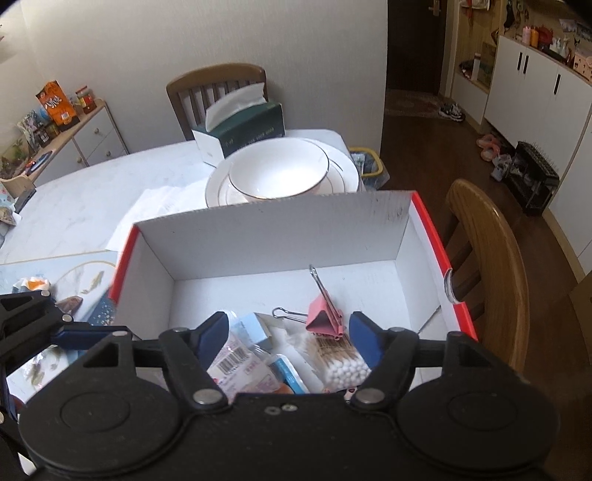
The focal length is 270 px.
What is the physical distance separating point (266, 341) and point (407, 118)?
7.897 feet

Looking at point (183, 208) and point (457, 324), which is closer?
point (457, 324)

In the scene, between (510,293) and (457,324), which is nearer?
(457,324)

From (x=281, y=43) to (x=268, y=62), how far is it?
0.100 meters

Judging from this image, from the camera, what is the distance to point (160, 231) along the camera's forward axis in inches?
10.20

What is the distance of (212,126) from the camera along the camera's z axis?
41.4 centimetres

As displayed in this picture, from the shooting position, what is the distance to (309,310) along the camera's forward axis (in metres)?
0.260

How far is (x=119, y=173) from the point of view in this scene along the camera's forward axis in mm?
526

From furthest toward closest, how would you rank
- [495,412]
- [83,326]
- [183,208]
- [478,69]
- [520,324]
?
[478,69]
[183,208]
[520,324]
[83,326]
[495,412]

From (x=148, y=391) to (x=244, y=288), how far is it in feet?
0.869

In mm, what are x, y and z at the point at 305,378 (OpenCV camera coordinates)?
(15, 121, 247)

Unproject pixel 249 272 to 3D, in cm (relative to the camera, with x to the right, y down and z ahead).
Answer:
(-4.8, 2.4, 32.4)

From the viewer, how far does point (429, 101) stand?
2212 millimetres

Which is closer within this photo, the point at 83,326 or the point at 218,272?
the point at 83,326

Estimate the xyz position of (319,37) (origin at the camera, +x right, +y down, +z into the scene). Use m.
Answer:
(0.116, -0.845, 0.836)

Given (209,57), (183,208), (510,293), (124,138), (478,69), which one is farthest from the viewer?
(478,69)

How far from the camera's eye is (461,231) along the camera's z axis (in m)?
0.437

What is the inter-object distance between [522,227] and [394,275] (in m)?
1.603

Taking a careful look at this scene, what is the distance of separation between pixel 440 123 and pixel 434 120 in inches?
2.92

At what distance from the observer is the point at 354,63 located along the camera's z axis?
3.026 ft

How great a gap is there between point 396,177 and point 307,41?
0.983 metres

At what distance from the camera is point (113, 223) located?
422 millimetres

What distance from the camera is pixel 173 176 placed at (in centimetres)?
47.8
